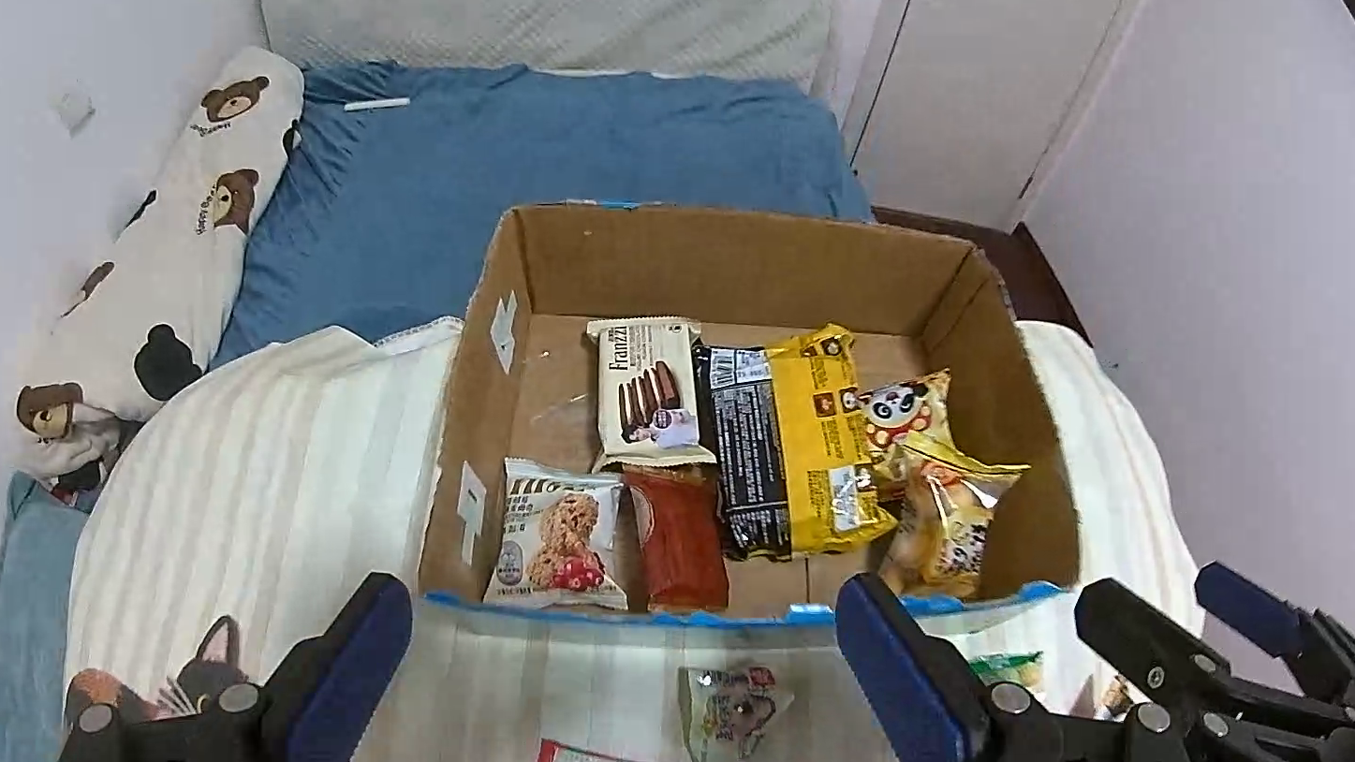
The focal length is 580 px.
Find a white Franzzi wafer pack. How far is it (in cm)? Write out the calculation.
Location: (650, 406)
Endpoints: (598, 396), (695, 389)
Size in pixels = √((695 - 598)² + (396 - 389)²) = 97 px
Actual size ≈ 6.0 cm
Depth = focal length · actual size / size in pixels = 580 · 6.0 / 97 = 35.9 cm
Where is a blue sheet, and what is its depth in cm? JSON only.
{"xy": [374, 233], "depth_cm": 90.4}
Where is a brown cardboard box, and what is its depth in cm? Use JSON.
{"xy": [920, 300], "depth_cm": 36.6}
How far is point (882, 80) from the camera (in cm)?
129.0
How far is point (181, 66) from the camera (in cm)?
77.1
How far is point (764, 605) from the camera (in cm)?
30.5
